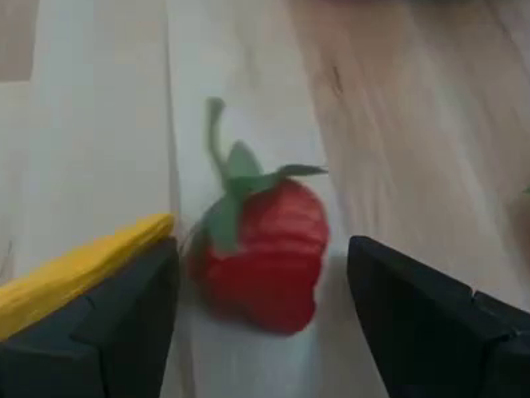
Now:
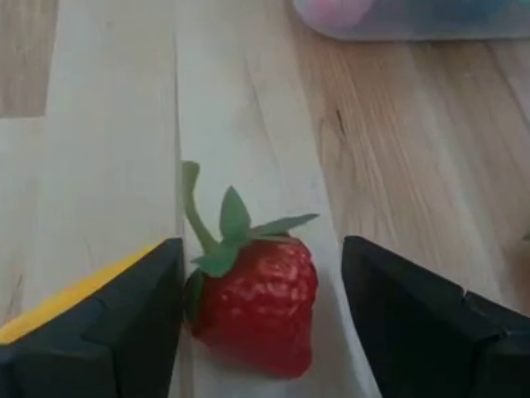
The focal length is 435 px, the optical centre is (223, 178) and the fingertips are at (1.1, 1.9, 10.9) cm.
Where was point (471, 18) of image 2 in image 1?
out of view
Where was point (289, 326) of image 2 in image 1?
[295, 278]
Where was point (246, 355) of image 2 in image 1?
[246, 308]
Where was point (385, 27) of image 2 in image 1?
out of view
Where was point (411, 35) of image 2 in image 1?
out of view
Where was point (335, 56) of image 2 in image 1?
[331, 13]
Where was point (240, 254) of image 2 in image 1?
[245, 207]
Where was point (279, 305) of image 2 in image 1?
[287, 256]
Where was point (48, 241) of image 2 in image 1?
[38, 206]
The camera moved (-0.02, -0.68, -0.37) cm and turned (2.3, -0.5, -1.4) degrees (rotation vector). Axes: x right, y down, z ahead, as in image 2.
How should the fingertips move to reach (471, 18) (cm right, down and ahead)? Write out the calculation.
Match in image 1: out of view, so can't triangulate
Depth ~ 15.3 cm
Right of the camera = (x - centre x) * depth / focal length = (471 - 223) * 15.3 / 435 = 8.7 cm
Down from the camera = (y - centre y) * depth / focal length = (18 - 178) * 15.3 / 435 = -5.6 cm
From the fingertips = (right, down, depth) - fingertips = (8.7, -5.6, 15.3) - (1.1, 1.9, 10.9) = (7.6, -7.5, 4.4) cm
If I closed now, would that point be between the fingertips? no
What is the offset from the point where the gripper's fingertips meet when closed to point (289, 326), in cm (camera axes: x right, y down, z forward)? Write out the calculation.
Match in image 1: (295, 278)
Lens distortion: small
Corrected for the turn = (295, 278) rotated by (-2.3, 0.5, 1.4) degrees = (297, 299)
Disparity in y = 299 - 326 = -27 px
Pixels from centre = 299 - 178 = 121 px
Depth = (focal length * move down - pixels from centre * move ahead) / disparity = (435 * (-0.68) - 121 * (-0.37)) / (-27) = (-295.8 - (-44.77)) / (-27) = -251.03 / (-27) = 9.3 cm
Right of the camera = (x - centre x) * depth / focal length = (289 - 223) * 9.3 / 435 = 1.4 cm
Down from the camera = (y - centre y) * depth / focal length = (326 - 178) * 9.3 / 435 = 3.2 cm
From the fingertips = (right, down, depth) - fingertips = (1.4, 3.2, 9.3) - (1.1, 1.9, 10.9) = (0.3, 1.3, -1.6) cm
If I closed now, would that point be between the fingertips? yes
